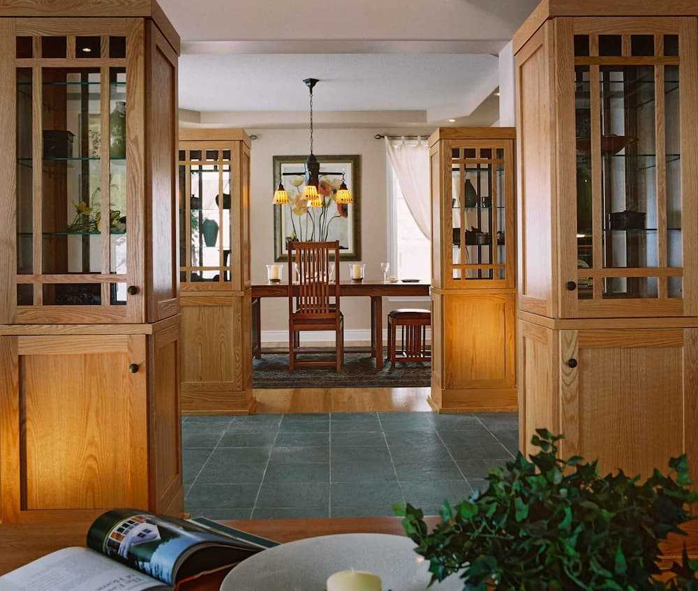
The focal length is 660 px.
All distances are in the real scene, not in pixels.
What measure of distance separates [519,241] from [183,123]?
5659 millimetres

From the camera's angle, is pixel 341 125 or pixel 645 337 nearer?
pixel 645 337

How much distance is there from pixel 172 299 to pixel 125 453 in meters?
0.62

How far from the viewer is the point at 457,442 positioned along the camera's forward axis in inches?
152

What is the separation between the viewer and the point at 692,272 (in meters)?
2.31

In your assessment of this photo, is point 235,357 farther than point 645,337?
Yes

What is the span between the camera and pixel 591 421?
227 cm

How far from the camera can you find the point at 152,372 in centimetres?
229

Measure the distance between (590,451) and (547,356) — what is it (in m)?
0.35

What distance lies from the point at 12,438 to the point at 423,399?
3270 mm

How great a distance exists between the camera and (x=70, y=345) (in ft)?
7.48

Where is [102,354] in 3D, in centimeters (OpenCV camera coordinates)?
(-85, 20, 228)

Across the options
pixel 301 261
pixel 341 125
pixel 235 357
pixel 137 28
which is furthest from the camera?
pixel 341 125

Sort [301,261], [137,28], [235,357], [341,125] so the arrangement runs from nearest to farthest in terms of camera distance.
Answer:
1. [137,28]
2. [235,357]
3. [301,261]
4. [341,125]

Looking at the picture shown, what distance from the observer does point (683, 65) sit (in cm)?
229

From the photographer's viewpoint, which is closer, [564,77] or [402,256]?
[564,77]

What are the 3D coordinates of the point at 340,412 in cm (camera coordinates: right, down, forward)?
(-6, 82, 464)

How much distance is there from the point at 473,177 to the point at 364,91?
2.69 metres

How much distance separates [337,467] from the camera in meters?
3.41

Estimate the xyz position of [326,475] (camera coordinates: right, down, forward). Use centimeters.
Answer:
(-11, 90, 329)

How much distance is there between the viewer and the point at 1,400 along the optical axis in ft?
7.46

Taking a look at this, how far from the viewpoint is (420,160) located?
8.19 m

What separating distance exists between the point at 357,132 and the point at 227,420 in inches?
188
